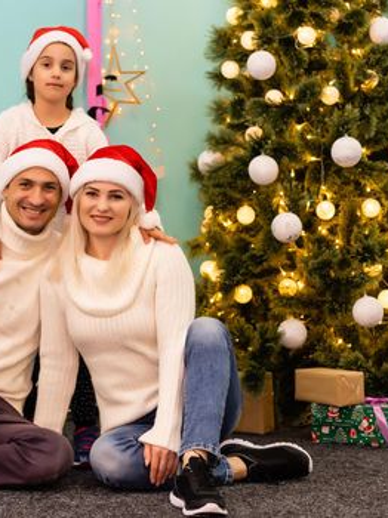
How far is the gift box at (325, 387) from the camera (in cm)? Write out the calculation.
Endpoints: (294, 387), (364, 387)
Actual size ~ 21.8 cm
Size in the image = 364 - 294 = 70 px
Focal length ~ 890 px
Depth = focal length * actual size / size in the image = 890 * 21.8 / 70 = 277.2 cm
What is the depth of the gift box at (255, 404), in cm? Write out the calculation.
Endpoints: (267, 373), (267, 433)
Actual size ~ 20.1 cm
Size in the image = 433 - 373 = 60 px
Depth = focal length * actual size / size in the image = 890 * 20.1 / 60 = 298.1 cm
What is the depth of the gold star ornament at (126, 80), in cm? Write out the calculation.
Endpoints: (116, 47), (104, 124)
Actual size ~ 30.6 cm
Size in the image = sqrt((116 - 104)**2 + (124 - 47)**2) = 78 px
Depth = focal length * actual size / size in the image = 890 * 30.6 / 78 = 349.2 cm
